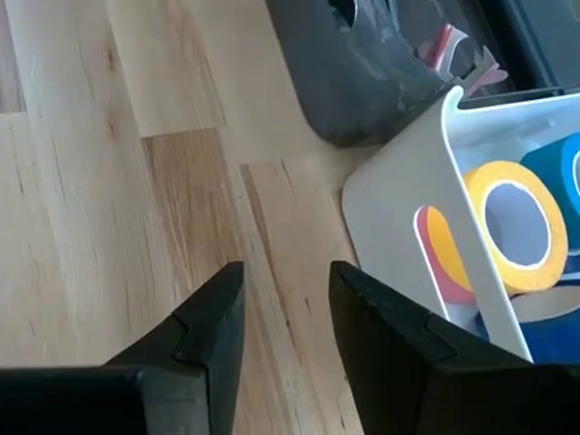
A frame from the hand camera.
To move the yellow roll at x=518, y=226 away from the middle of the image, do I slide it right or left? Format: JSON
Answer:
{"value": "right"}
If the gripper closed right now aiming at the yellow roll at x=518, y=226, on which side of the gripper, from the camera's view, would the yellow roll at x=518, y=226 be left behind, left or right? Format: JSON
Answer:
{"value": "right"}
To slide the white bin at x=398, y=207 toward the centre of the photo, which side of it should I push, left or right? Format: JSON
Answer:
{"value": "right"}
